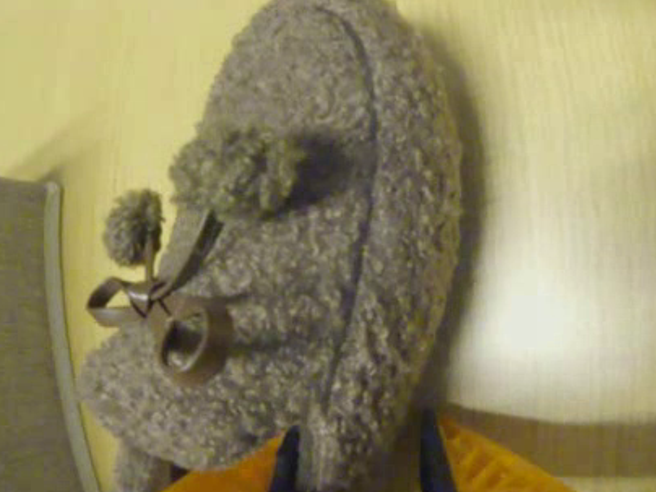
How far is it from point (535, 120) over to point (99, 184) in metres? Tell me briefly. Around 0.207 meters, point to point.
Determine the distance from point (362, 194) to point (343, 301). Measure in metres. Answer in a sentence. I'd say 0.029 meters.
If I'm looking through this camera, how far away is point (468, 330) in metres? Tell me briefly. Looks like 0.157 meters.
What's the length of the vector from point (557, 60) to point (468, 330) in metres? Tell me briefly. Around 0.102 meters, point to point.
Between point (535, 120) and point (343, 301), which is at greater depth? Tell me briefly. Farther: point (535, 120)
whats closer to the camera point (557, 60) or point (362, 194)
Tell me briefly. Point (362, 194), it seems.
